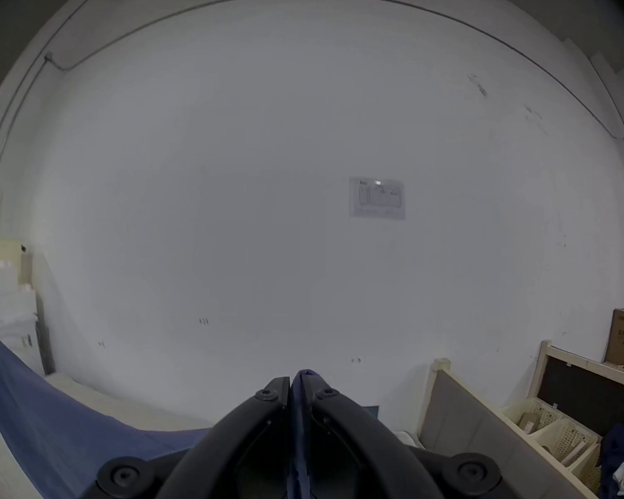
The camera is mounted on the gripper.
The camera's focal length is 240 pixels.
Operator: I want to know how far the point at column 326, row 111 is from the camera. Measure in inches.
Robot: 36.5 in
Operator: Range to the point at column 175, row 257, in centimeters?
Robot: 86.2 cm
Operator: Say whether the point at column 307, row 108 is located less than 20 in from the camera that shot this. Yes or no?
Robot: no
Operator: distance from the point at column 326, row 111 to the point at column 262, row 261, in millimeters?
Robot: 695 mm
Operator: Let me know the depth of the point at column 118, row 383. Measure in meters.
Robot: 0.789 m
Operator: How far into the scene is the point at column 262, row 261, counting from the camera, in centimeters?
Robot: 86.7 cm
